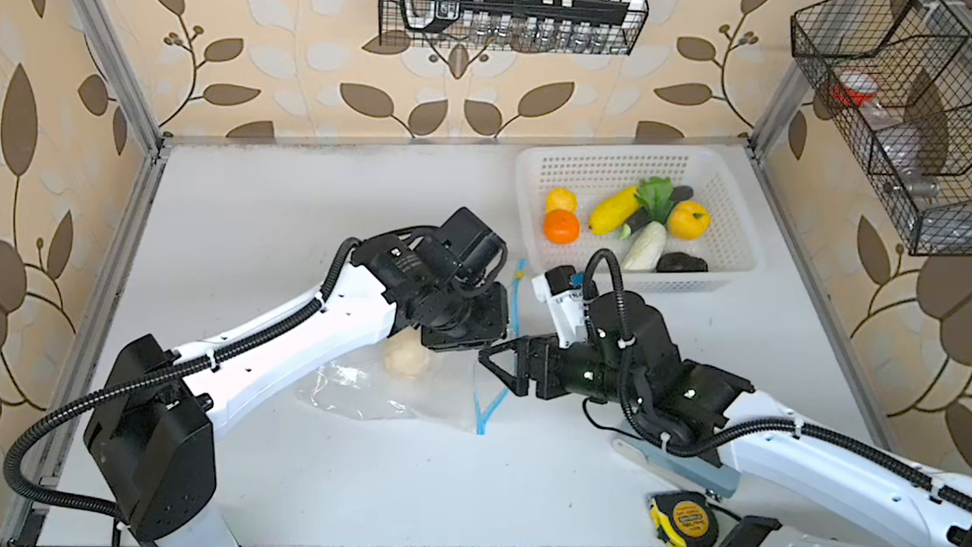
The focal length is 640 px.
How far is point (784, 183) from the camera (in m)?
1.223
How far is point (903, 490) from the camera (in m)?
0.464
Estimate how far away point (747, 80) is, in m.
1.159
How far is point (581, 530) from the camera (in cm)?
82.1
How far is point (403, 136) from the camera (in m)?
1.258
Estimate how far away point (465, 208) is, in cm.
63.4
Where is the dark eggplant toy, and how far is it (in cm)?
(672, 260), 99.0 cm
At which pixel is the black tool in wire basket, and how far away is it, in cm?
(432, 6), 87.6 cm
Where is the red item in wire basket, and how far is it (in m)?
(858, 88), 0.823 m
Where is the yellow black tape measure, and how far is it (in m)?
(684, 520), 0.778 m
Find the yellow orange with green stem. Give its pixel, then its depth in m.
(690, 220), 1.042 m
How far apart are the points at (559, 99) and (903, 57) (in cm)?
51.3
